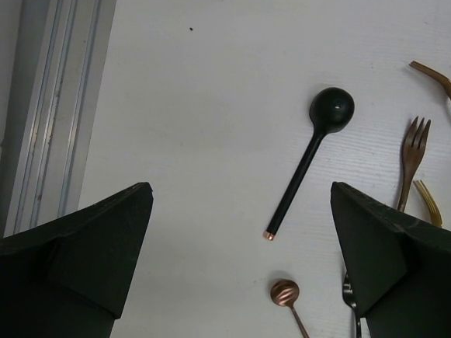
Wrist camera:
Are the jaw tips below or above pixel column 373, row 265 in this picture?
The jaw tips appear above pixel column 373, row 265 in the picture.

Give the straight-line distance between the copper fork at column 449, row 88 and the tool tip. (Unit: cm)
The separation between the fingertips and the copper fork at column 449, row 88 measures 29.8 centimeters.

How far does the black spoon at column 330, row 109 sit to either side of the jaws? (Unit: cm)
To be in line with the black spoon at column 330, row 109, the fingertips should slide 8.8 centimeters right.

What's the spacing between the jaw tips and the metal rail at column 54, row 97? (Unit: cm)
Right now, the metal rail at column 54, row 97 is 32.5 centimeters from the gripper tips.

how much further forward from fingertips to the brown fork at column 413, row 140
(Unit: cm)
Along the tool axis, the brown fork at column 413, row 140 sits beyond the tool tip by 13.8 centimeters.

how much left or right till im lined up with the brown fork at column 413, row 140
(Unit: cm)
Centering the tool tip on the brown fork at column 413, row 140 calls for a sideways translation of 18.3 centimeters right.

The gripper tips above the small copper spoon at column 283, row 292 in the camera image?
Yes.

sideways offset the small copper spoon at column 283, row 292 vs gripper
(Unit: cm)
Seen from the wrist camera, the small copper spoon at column 283, row 292 is offset from the fingertips by 3.9 centimeters right.

